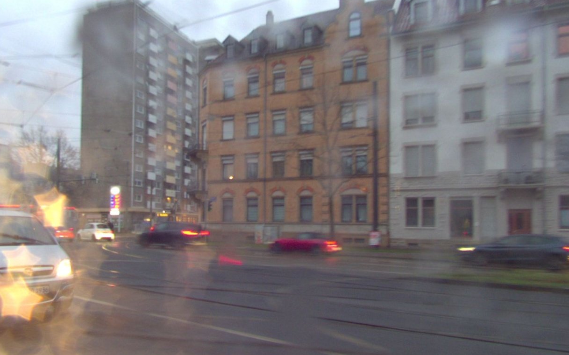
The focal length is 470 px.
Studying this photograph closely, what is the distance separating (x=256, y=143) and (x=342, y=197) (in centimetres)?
845

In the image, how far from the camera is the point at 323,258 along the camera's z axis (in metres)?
24.1

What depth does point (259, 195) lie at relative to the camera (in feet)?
126

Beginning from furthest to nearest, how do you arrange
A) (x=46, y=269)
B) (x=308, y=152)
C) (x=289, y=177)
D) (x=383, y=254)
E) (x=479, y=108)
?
(x=289, y=177)
(x=479, y=108)
(x=308, y=152)
(x=383, y=254)
(x=46, y=269)

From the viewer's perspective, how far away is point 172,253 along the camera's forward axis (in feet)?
78.5

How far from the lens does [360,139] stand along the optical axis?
1410 inches

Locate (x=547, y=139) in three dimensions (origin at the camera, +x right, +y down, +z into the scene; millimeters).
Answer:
(16071, -2200, 31728)

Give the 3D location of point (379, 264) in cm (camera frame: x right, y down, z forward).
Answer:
(576, 530, 2974)

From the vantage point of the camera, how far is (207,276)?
12.8 meters

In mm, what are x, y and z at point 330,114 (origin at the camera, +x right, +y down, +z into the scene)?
(3398, -4678, 36890)

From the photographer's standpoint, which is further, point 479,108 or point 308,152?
point 479,108

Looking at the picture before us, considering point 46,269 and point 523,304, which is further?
point 523,304

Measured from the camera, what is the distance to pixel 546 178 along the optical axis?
31.5m

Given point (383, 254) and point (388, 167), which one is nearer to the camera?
point (383, 254)

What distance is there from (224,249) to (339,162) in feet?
36.2

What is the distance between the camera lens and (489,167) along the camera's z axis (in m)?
32.7

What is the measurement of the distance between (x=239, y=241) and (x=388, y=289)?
28.4 meters

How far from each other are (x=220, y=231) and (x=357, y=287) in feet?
95.8

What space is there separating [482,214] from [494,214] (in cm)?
66

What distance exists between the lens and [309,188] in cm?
3702

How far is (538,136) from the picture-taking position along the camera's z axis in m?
32.0

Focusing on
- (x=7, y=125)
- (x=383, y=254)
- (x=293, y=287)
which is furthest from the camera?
(x=383, y=254)

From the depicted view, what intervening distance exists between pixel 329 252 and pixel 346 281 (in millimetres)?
11516
